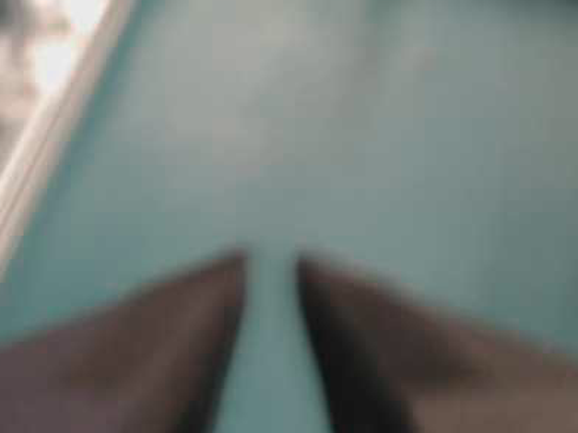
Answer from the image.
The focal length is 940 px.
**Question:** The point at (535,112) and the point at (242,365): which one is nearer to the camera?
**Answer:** point at (242,365)

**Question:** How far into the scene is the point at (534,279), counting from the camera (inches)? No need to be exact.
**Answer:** 13

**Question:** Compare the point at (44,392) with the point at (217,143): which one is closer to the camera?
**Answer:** point at (44,392)

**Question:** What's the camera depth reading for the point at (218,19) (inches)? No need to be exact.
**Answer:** 15

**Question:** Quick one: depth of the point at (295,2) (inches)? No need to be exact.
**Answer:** 15

